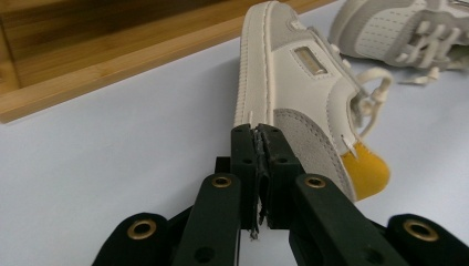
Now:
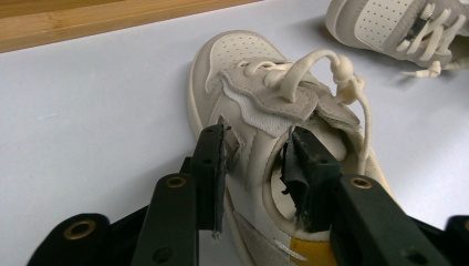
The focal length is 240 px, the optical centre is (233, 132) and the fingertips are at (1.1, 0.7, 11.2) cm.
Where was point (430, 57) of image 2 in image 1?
[428, 64]
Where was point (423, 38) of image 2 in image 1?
[420, 49]
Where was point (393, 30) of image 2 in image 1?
[391, 45]
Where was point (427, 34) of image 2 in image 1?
[424, 46]
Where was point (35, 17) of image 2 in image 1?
[87, 70]
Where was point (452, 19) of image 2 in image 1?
[447, 32]
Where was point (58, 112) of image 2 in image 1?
[112, 142]
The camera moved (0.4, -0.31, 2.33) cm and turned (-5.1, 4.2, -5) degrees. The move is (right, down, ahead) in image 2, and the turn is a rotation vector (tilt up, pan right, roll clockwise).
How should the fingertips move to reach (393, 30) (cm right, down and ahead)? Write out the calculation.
Same point in image 1: (391, 45)
Lens distortion: small, but the shift is too small to rely on once the turn is undone
Estimated depth ≈ 19.1 cm
Right of the camera ≈ 12.9 cm
Down from the camera ≈ -8.2 cm
Offset = (right, down, depth) − fingertips = (12.9, -8.2, 19.1) − (1.1, 0.7, 11.2) = (11.8, -8.9, 7.9) cm
If I closed now, would that point be between the fingertips? no
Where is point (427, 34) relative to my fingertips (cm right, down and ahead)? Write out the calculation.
Same point in image 1: (424, 46)
Lens distortion: small
Corrected for the turn = (424, 46) rotated by (5.1, -4.2, 5) degrees = (410, 43)
Disparity in x = 410 − 427 = -17 px
Pixels from centre = 410 − 233 = 177 px
Depth = (focal length × move right − pixels from centre × move ahead) / disparity = (240 × 0.4 − 177 × 2.33) / (-17) = (96 − 412.41) / (-17) = -316.41 / (-17) = 18.6 cm
Right of the camera ≈ 15.2 cm
Down from the camera ≈ -7.6 cm
Offset = (right, down, depth) − fingertips = (15.2, -7.6, 18.6) − (1.1, 0.7, 11.2) = (14.1, -8.3, 7.4) cm
If I closed now, would that point be between the fingertips? no
